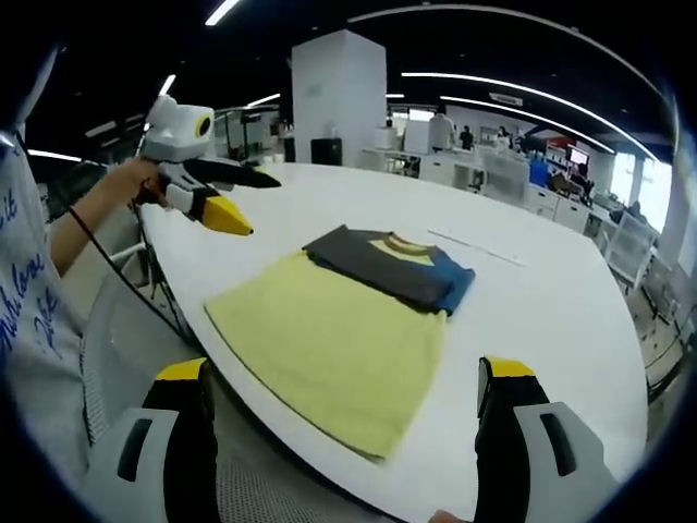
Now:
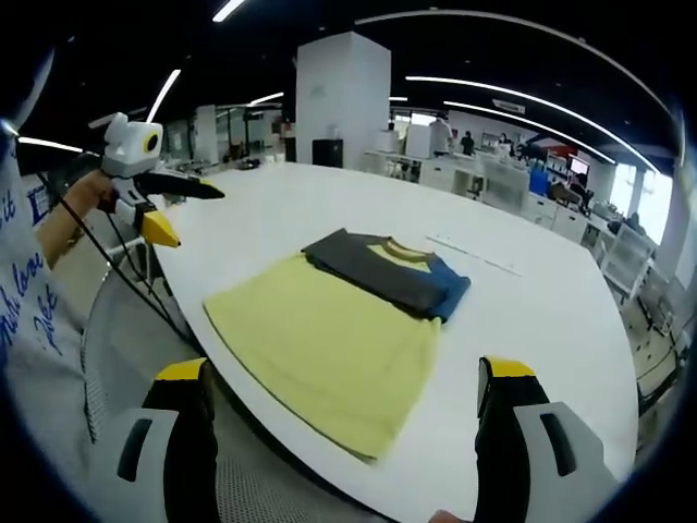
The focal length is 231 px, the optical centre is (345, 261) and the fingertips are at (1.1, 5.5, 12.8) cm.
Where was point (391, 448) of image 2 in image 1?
[398, 447]
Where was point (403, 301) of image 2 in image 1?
[407, 295]
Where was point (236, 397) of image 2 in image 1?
[237, 396]
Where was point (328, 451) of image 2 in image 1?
[333, 451]
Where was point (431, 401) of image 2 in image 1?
[438, 396]
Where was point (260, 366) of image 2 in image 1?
[262, 365]
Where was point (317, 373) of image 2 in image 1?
[320, 370]
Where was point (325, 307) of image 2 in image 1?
[327, 304]
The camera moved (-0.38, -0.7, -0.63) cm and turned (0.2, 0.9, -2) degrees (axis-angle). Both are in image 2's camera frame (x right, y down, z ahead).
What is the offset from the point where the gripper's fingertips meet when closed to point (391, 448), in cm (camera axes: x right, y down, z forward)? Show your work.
In image 1: (398, 447)
Lens distortion: too large to triangulate
Depth: about 18.3 cm
Right of the camera: about 4.9 cm
Down from the camera: about 20.1 cm
From the fingertips = (right, down, depth) - fingertips = (4.9, 20.1, 18.3) - (1.1, 5.5, 12.8) = (3.8, 14.6, 5.5) cm
Would closing now pinch that exact spot? no
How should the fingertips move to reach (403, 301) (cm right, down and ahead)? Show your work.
In image 1: (407, 295)
Lens distortion: small
Without the rotation = (407, 295) rotated by (-0.2, -0.9, 2) degrees = (402, 298)
Shift in y = 298 - 301 = -3 px, too small to triangulate
Depth: about 38.0 cm
Right of the camera: about 9.9 cm
Down from the camera: about 6.8 cm
From the fingertips = (right, down, depth) - fingertips = (9.9, 6.8, 38.0) - (1.1, 5.5, 12.8) = (8.8, 1.3, 25.2) cm
Would closing now pinch that exact spot? no
